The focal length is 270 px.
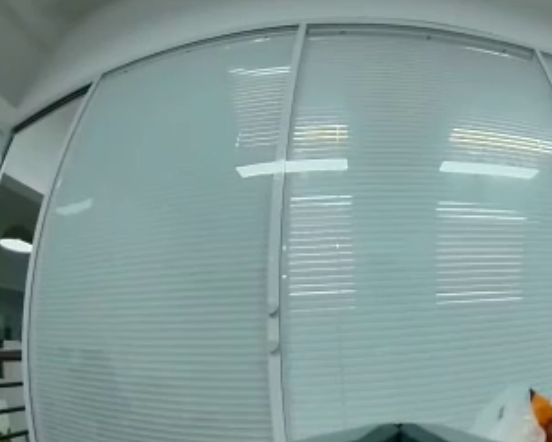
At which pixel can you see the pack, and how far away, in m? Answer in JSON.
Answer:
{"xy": [514, 417], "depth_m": 0.083}

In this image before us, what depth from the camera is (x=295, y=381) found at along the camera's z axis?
0.601 meters

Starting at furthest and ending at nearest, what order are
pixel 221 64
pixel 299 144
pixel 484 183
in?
pixel 221 64 → pixel 299 144 → pixel 484 183

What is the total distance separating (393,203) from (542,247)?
46.0cm

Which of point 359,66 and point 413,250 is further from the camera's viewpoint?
point 359,66

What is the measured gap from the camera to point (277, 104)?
0.951m

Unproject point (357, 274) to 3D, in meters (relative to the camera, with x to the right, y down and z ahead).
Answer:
(0.197, 0.130, 0.655)

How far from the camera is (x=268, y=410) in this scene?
0.594 m

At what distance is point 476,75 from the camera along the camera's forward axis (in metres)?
0.823

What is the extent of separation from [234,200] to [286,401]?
560mm

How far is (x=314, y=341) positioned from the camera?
625mm

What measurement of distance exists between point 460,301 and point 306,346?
410 millimetres

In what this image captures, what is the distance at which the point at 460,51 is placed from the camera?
2.922 ft

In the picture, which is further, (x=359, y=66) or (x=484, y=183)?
(x=359, y=66)

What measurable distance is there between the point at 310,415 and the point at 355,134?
795 mm

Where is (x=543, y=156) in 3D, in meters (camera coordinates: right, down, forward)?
(0.825, -0.281, 0.623)

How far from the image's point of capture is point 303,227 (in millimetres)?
748

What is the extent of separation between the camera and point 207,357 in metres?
0.688
